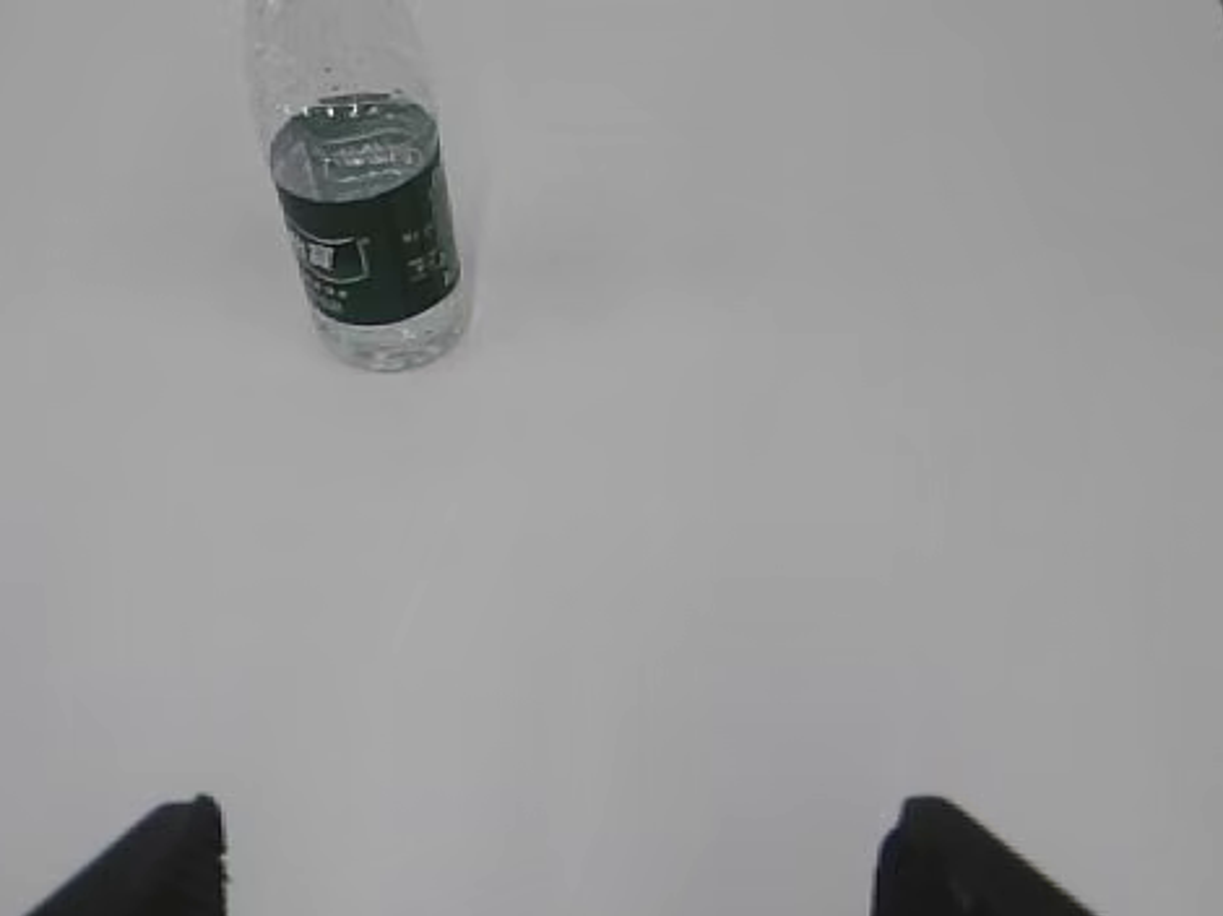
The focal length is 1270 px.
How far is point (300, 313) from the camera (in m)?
0.505
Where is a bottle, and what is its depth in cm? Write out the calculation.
Pixel: (342, 92)
Endpoints: (279, 195), (441, 160)
Apparent span = sqrt((441 - 279)**2 + (195 - 160)**2) = 166 px
True span ~ 5.5 cm
Distance = focal length * true span / apparent span = 1270 * 5.5 / 166 = 42.1 cm
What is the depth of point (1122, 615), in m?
0.402
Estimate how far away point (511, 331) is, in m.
0.496
